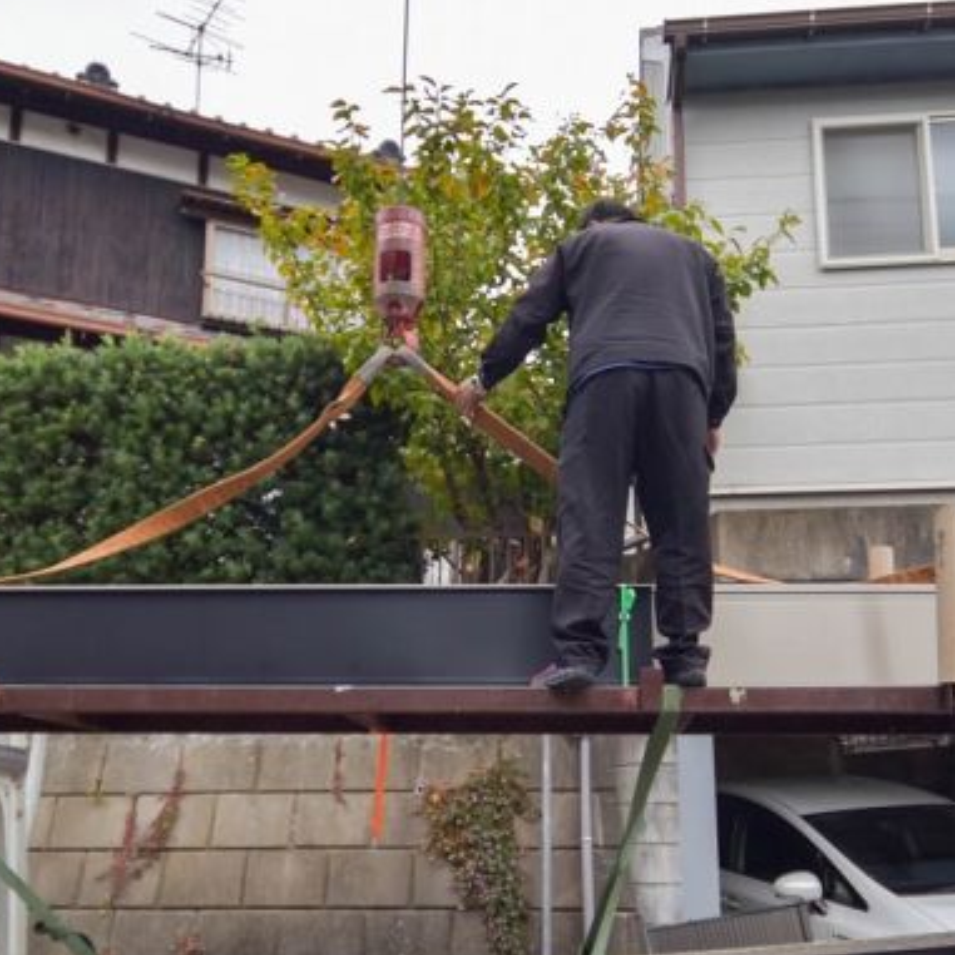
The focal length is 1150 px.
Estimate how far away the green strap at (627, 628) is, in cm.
309.0
